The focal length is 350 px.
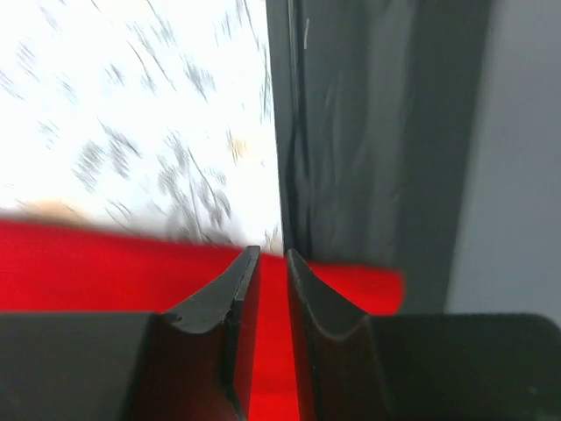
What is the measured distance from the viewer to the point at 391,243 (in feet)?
0.775

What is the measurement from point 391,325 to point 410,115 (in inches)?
7.67

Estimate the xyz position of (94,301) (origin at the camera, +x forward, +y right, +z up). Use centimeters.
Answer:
(18.0, -9.5, -4.6)

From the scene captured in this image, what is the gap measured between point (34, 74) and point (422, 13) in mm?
187

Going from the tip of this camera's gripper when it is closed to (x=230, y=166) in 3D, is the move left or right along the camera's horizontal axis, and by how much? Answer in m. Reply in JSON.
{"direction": "left", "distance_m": 0.021}

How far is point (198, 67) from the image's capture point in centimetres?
15.6

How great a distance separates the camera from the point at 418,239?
244mm

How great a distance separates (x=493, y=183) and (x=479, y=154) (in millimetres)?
30

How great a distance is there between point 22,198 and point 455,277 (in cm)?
29.2

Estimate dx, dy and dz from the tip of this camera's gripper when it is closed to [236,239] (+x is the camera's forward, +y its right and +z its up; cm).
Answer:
(4.8, -2.0, 0.3)

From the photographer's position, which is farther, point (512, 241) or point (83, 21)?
point (512, 241)

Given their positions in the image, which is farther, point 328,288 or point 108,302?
point 108,302

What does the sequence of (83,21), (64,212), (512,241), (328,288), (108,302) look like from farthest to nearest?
(512,241) > (108,302) > (64,212) > (83,21) > (328,288)

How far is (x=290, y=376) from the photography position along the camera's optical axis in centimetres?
25.1

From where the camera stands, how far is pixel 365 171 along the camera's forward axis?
20.7 centimetres

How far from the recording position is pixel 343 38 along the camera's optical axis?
0.563 feet

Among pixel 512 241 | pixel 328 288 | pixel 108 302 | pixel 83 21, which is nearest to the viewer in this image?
pixel 328 288

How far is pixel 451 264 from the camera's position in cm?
26.6

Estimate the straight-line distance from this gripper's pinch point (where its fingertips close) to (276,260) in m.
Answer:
0.060

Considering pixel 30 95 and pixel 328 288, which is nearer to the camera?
pixel 328 288

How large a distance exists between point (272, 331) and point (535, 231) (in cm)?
23.5

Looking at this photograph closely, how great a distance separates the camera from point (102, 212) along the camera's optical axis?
16.7cm

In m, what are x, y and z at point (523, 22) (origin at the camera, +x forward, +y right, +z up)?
(0.201, 0.148, 0.113)

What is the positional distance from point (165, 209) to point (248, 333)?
0.330ft

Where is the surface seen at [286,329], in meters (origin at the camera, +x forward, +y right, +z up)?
(0.233, 0.009, -0.078)

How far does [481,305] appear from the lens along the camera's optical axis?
0.300 meters

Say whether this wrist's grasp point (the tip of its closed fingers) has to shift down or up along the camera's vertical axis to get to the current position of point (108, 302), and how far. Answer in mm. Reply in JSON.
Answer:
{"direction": "down", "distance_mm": 29}
